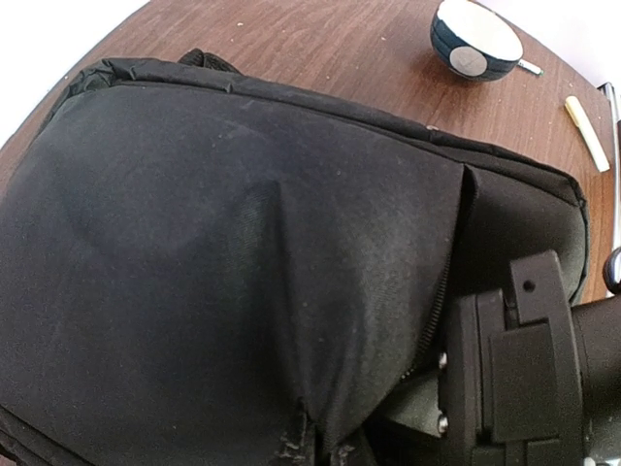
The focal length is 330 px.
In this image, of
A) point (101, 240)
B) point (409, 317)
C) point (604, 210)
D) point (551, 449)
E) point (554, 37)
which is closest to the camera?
point (551, 449)

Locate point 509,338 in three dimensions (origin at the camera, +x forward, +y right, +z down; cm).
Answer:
(6.6, 4.5, 2.3)

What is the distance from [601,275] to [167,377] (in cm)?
43.4

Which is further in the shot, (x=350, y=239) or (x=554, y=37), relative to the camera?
(x=554, y=37)

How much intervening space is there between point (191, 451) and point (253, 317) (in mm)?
75

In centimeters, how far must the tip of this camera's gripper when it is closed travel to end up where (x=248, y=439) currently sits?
5.4

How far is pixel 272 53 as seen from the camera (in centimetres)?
31.1

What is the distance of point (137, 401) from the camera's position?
0.420 ft

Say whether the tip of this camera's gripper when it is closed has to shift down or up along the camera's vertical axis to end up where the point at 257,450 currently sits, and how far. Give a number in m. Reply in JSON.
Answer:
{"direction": "down", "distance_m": 0.037}

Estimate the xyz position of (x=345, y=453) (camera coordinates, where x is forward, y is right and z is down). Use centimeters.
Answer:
(6.3, 0.6, 4.7)

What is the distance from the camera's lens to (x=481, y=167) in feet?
0.503

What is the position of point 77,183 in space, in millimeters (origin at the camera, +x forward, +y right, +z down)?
(155, -142, -35)

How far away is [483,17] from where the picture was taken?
0.294m

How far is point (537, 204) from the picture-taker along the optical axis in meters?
0.149

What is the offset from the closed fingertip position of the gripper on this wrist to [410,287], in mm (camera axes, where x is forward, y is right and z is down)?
(9, 29, -38)

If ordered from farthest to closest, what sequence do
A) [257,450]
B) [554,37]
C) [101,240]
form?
[554,37]
[101,240]
[257,450]

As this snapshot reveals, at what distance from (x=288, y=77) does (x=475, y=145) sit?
216 millimetres

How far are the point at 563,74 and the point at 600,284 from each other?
0.349 m

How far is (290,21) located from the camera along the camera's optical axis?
330 mm

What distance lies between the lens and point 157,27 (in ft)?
1.022

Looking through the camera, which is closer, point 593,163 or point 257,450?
point 257,450

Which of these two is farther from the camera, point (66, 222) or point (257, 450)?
point (66, 222)

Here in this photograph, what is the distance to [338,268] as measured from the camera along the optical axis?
0.107 m

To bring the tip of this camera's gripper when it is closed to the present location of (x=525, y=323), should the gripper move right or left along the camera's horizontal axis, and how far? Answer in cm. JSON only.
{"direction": "right", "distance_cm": 4.9}

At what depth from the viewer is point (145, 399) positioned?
0.128 m

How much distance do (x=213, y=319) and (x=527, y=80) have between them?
1.591 feet

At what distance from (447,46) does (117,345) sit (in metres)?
0.385
